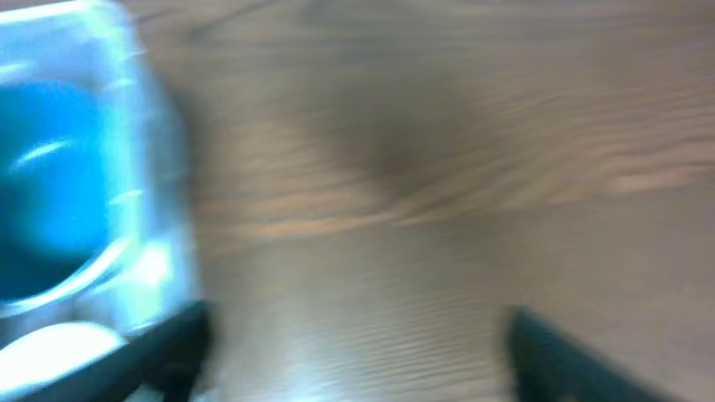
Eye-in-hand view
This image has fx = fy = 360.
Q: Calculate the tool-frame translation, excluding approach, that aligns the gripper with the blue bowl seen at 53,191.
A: 298 millimetres to the left; 68 millimetres down.
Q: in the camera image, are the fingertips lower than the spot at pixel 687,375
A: No.
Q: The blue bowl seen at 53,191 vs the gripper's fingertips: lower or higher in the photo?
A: Higher.
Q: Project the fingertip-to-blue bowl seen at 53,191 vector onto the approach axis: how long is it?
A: 250 millimetres.
